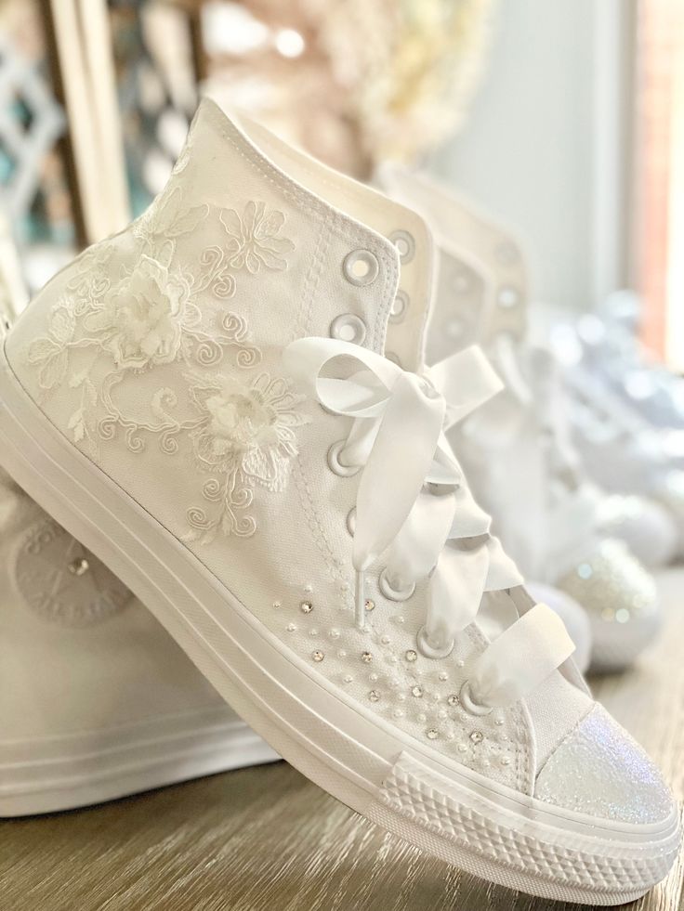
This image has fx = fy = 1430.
- Based on this photo, what's the distance between the point at x=348, y=282 and the white rubber toe cap located at x=605, y=775? [centimetres] Number only.
= 18.1
- What's the spatial distance between the white lace overlay located at x=187, y=339 and the point at x=315, y=630? [centimetres] Number only.
= 10.7
- Guess how far the white lace overlay located at x=187, y=339 is from the lens. [centimetres] Number only.
= 48.0
- I'm wondering how far the point at x=242, y=638 is from the point at x=171, y=395. [centimetres] Number only.
= 8.5
- Depth reading at the point at x=242, y=638? [centimetres] Number only.
= 46.8
- What distance separates the white rubber toe cap located at x=605, y=775 from the camera? [centimetres] Number only.
= 44.6
